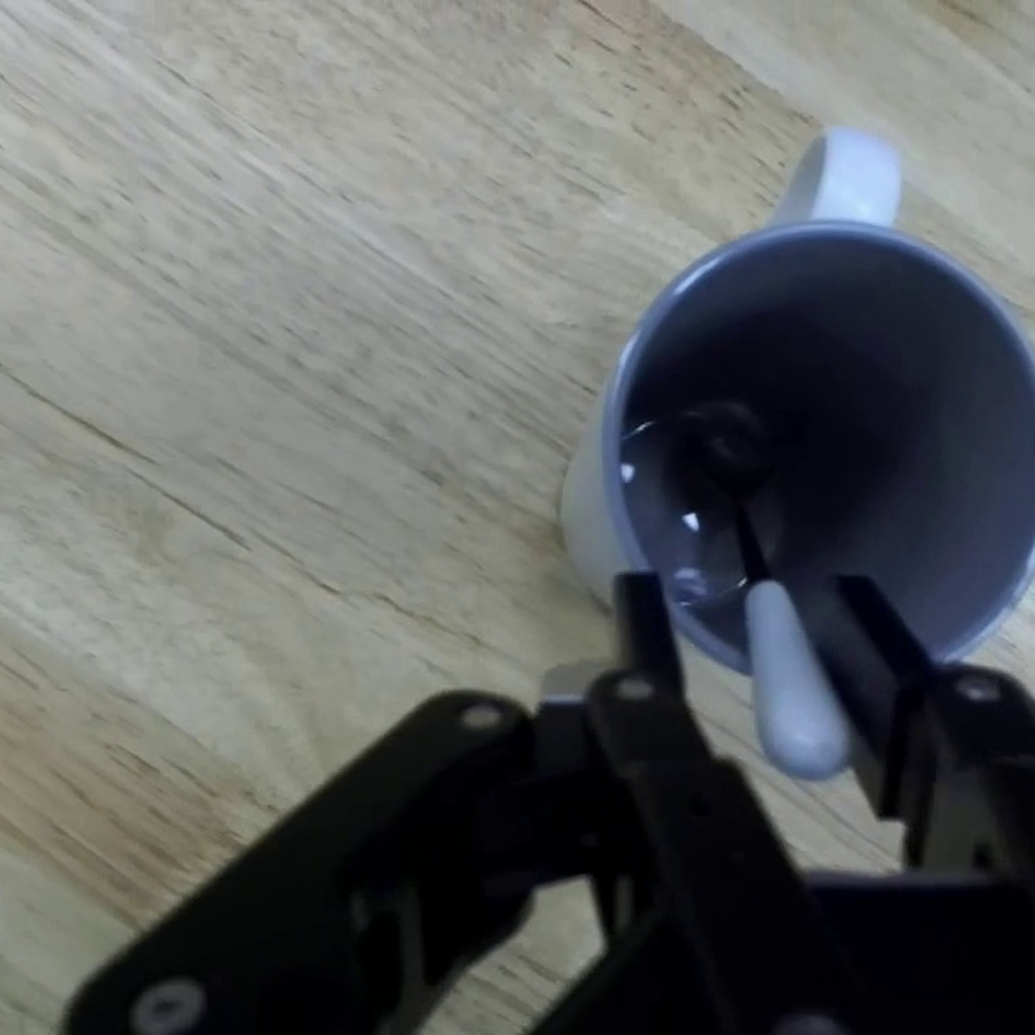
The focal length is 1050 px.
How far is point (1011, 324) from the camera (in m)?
0.189
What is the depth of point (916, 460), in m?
0.232
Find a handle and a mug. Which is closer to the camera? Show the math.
Handle: at (847, 177), depth ≈ 21.1 cm
Mug: at (821, 332), depth ≈ 23.3 cm
Comparison: 21.1 < 23.3
Answer: handle
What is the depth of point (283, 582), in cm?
29.8
